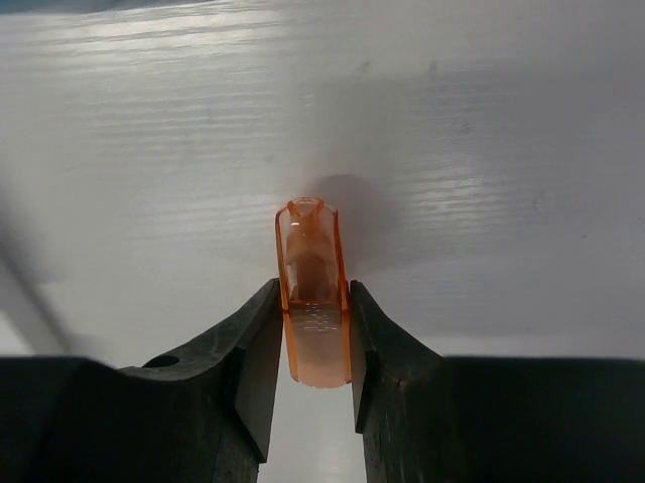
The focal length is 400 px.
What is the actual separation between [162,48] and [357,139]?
0.213ft

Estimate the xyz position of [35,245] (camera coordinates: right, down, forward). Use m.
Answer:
(-0.122, 0.003, 0.162)

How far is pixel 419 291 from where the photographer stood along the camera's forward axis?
6.30 inches

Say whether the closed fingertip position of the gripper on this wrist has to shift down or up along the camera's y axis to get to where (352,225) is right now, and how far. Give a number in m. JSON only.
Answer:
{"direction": "up", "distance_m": 0.024}

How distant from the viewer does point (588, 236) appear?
0.462ft

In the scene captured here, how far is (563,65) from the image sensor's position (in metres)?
0.11

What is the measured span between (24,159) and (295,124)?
3.94 inches

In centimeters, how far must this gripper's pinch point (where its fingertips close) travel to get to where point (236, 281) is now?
3.7

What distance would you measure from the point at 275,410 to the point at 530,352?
13.0 centimetres

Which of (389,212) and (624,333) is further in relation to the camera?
(624,333)

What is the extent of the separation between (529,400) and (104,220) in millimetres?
161

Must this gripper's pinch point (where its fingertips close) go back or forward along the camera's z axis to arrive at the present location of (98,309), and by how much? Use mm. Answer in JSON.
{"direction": "forward", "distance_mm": 30}

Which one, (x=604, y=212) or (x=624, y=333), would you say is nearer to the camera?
(x=604, y=212)

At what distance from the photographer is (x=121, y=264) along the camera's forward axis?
164mm

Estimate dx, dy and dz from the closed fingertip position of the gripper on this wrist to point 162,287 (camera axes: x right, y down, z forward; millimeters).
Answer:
(-66, 2, 20)

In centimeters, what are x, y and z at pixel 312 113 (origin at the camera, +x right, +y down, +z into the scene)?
(-0.6, -4.0, 12.5)

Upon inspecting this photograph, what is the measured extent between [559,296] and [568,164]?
0.186ft

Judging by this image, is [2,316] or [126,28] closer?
[126,28]

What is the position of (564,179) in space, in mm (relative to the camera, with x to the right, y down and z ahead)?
(78, -20, 130)

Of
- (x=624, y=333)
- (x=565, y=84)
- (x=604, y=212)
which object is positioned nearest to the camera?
(x=565, y=84)

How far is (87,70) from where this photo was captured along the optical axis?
0.402 feet

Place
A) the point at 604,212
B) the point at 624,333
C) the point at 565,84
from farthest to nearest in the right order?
the point at 624,333 > the point at 604,212 > the point at 565,84

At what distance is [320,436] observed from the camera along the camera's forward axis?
0.22 m

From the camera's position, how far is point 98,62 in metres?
0.12

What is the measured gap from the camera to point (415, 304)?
0.537 ft

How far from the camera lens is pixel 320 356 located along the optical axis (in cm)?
14.5

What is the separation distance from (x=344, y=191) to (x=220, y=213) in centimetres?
4.7
